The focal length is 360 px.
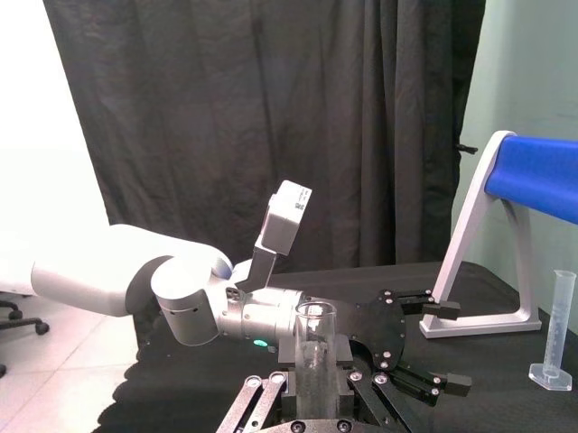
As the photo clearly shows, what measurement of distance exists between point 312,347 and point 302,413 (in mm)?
26

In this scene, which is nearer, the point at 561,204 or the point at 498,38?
the point at 561,204

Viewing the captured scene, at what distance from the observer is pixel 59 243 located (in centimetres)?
38.4

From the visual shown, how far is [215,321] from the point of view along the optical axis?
0.34 m

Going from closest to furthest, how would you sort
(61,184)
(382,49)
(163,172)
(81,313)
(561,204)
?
(561,204), (382,49), (163,172), (61,184), (81,313)

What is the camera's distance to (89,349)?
66.52 inches

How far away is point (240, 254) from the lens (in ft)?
4.26

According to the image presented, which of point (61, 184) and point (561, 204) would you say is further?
point (61, 184)

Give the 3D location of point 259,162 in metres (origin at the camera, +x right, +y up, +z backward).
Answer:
(-0.109, 0.197, -1.178)

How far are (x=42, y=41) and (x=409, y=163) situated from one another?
4.652ft

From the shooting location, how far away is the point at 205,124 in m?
1.16

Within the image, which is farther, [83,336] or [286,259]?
[83,336]

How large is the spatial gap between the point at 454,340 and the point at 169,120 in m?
1.06

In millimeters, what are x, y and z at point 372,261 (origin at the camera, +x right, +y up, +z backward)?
(230, -112, -1024)

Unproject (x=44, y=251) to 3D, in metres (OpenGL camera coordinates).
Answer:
(-0.264, -0.031, -0.376)

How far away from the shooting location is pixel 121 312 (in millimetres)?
374

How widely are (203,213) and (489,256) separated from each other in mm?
998

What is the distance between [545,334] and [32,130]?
1.80 metres

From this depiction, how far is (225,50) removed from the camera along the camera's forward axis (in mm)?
1081

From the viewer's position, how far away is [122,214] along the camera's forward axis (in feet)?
4.31

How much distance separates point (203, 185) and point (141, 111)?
0.32 meters

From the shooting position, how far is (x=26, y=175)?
1523 mm

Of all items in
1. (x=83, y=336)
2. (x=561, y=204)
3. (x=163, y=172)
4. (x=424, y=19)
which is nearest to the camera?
(x=561, y=204)
